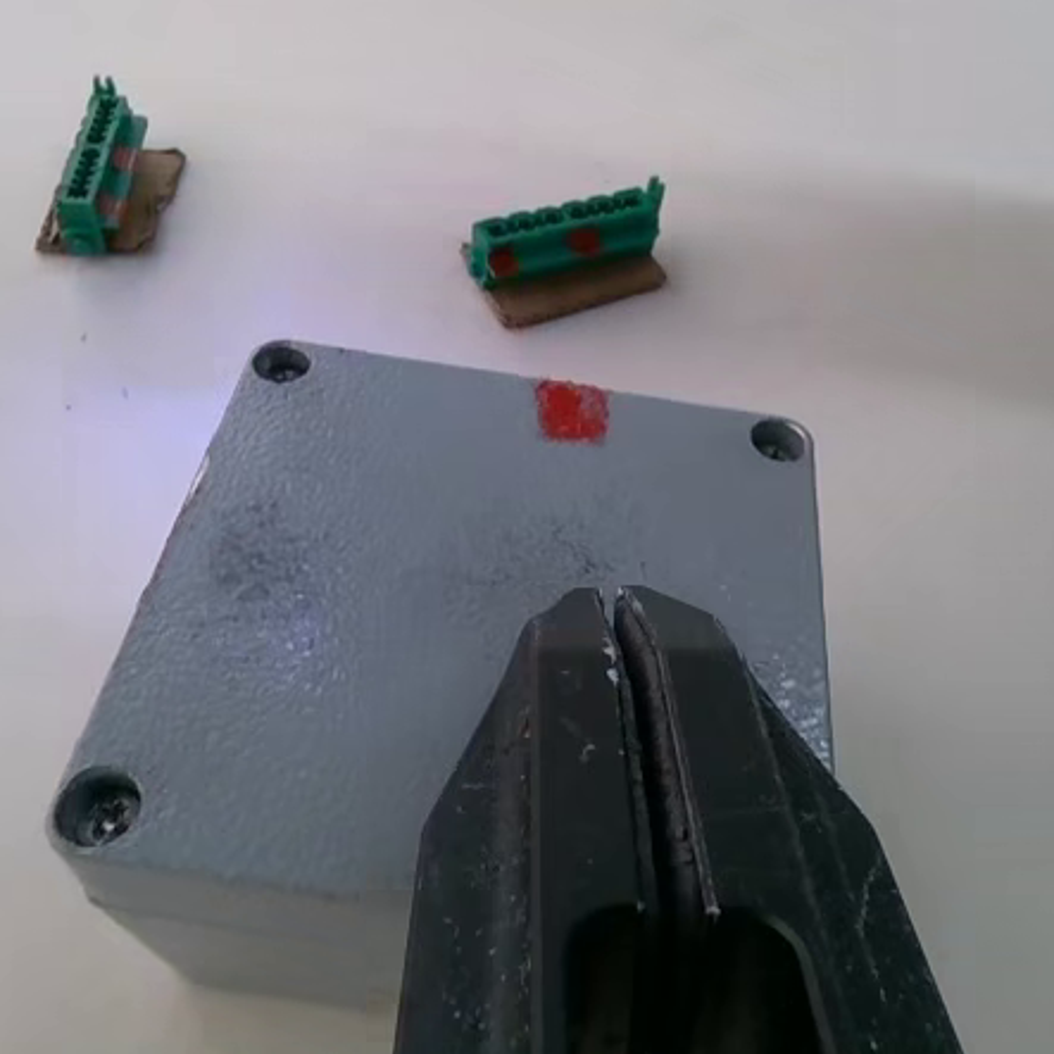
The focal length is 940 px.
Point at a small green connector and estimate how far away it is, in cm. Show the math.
Location: (553, 239)
Edges: (467, 261), (658, 213)
Size in the image = √((658 - 467)² + (261 - 213)²) = 197 px
Real size ≈ 4.2 cm
Distance = focal length · real size / size in the image = 940 · 4.2 / 197 = 20.0 cm
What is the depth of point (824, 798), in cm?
6.4
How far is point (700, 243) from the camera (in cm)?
21.3
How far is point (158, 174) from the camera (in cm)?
20.4
